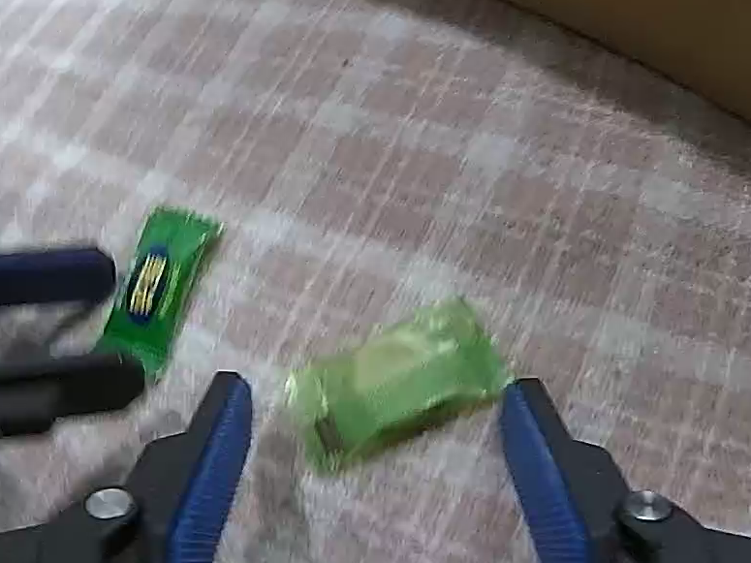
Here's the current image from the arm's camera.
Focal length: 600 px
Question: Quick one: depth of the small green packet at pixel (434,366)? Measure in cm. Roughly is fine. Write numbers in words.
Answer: thirteen centimetres

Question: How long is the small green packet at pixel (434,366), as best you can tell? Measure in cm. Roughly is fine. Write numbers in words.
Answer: five centimetres

